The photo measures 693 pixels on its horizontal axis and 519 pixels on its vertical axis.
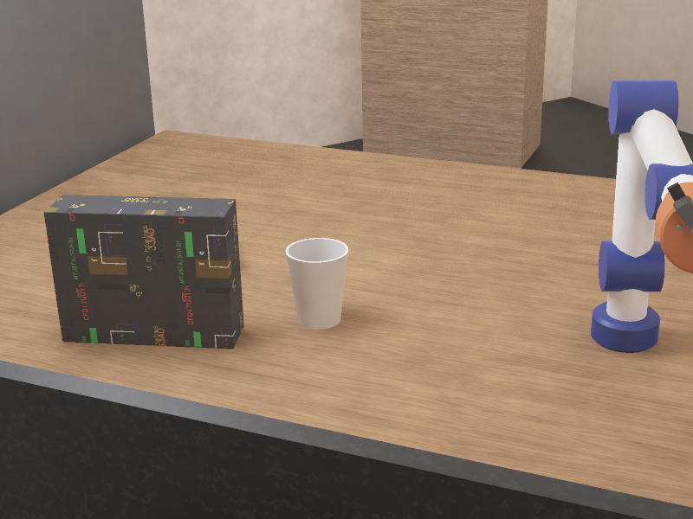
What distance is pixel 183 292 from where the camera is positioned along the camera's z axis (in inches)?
49.21

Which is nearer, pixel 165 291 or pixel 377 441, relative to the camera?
pixel 377 441

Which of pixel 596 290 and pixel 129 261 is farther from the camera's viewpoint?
pixel 596 290

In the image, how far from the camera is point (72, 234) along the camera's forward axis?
1237 mm

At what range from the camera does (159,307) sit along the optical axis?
126.2 centimetres

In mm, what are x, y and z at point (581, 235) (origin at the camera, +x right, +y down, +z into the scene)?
(351, -36, 1576)

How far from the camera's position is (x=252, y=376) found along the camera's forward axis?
1212mm

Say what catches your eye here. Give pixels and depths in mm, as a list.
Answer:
- box [146,270]: 1244 mm

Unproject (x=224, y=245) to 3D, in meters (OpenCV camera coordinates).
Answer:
(-0.140, -0.016, 1.218)

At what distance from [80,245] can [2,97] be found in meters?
0.589

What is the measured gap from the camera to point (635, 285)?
1219 millimetres

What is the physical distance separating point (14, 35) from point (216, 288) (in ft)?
2.412

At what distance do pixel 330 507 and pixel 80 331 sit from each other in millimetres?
690

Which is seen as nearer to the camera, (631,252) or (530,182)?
(631,252)

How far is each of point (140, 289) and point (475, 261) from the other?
49.1 centimetres

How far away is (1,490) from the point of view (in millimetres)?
800

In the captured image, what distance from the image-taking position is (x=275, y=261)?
1.511 metres

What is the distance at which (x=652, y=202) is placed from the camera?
1.123 m
